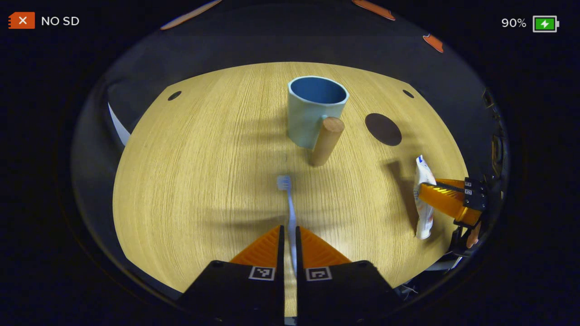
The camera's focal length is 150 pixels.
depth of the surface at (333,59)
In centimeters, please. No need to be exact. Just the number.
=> 35
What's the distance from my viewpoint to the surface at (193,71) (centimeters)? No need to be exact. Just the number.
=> 33
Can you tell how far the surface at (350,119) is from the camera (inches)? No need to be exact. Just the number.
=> 10
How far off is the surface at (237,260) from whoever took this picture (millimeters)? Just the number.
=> 71
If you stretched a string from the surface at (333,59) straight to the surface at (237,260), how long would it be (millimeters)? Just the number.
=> 593
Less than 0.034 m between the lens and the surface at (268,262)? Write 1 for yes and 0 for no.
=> 0
